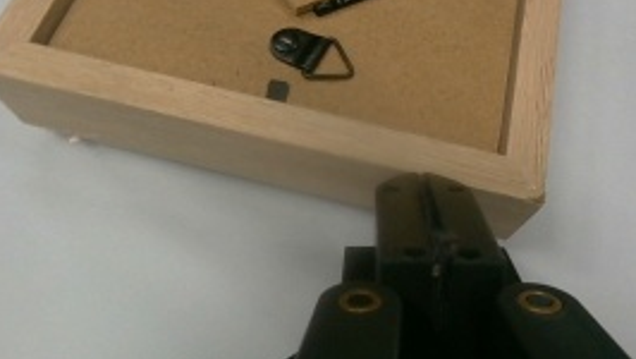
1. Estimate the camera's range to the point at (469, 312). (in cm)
Its depth is about 7.7 cm.
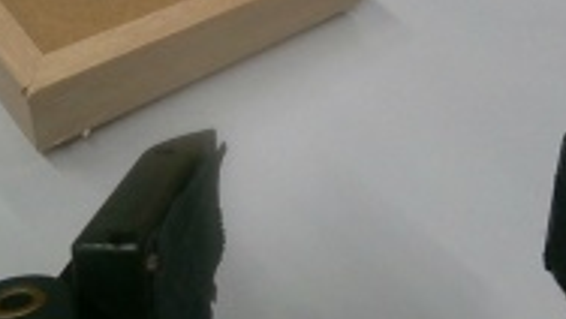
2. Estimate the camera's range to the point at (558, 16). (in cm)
Its depth is about 25.6 cm.
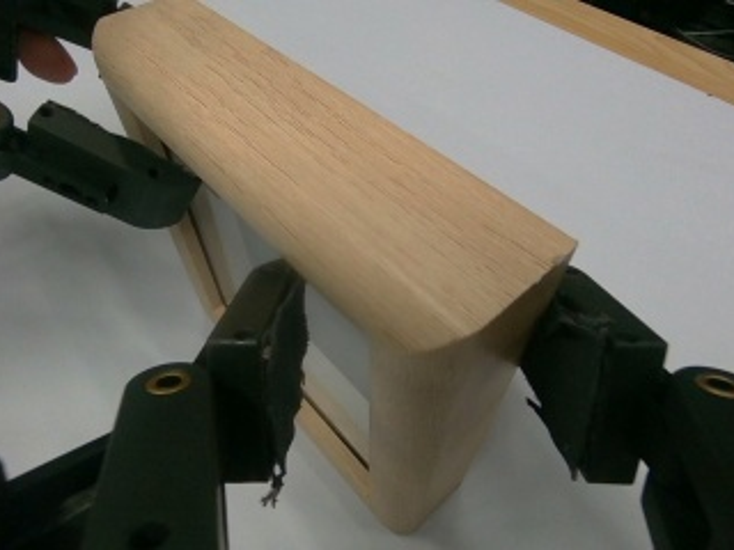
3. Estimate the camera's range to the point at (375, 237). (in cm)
Its depth is about 7.2 cm.
